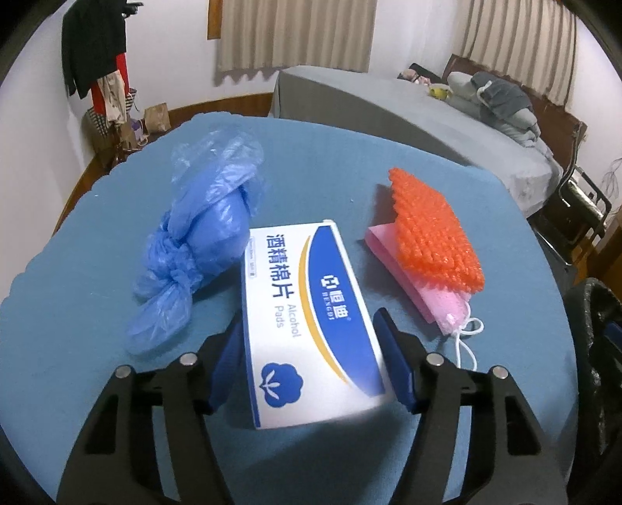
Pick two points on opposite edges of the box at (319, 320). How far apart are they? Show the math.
Actual size ≈ 5.4 cm
Endpoints: (244, 331), (368, 313)
Size in pixels = √((368 - 244)² + (331 - 313)²) = 125 px
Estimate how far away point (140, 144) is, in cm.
141.4
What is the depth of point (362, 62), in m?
1.938
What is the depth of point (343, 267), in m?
0.118
